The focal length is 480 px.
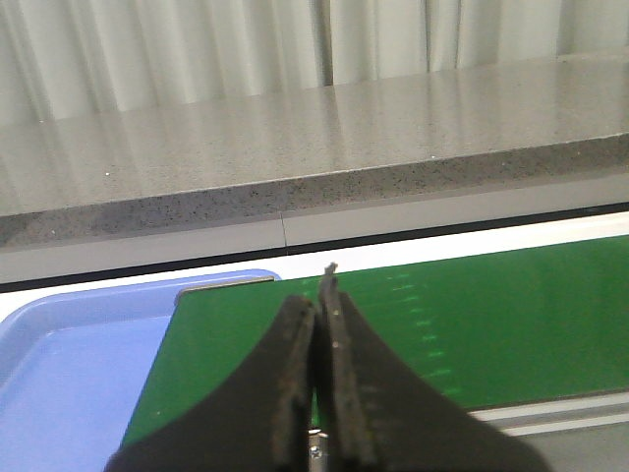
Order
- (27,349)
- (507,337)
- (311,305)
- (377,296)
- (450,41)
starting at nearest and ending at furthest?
(311,305) < (507,337) < (377,296) < (27,349) < (450,41)

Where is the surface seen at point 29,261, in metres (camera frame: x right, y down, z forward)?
(-0.325, 0.053, 0.554)

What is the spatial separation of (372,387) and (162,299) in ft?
1.416

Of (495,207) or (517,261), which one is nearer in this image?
(517,261)

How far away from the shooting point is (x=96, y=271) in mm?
567

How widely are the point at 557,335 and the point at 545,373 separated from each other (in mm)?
34

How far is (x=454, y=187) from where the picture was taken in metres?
0.545

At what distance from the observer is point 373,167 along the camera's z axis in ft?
1.727

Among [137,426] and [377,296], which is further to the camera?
[377,296]

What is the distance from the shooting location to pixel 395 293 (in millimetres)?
348

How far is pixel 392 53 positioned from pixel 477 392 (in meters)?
0.843

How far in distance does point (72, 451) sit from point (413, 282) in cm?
26.8

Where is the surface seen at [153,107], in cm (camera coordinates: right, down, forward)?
(-33.3, -21.9, 99.8)

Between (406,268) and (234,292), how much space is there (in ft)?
0.444

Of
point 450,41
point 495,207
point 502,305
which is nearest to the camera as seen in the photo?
point 502,305

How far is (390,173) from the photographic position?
1.740 ft

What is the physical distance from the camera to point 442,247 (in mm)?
543

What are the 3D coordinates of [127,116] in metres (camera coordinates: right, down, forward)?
(-0.374, -0.194, 0.965)

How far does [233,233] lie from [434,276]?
270 mm

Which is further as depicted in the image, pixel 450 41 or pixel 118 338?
pixel 450 41

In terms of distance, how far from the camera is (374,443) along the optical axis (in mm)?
60

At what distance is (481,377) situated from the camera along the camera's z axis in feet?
0.872

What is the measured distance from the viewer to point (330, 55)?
38.66 inches
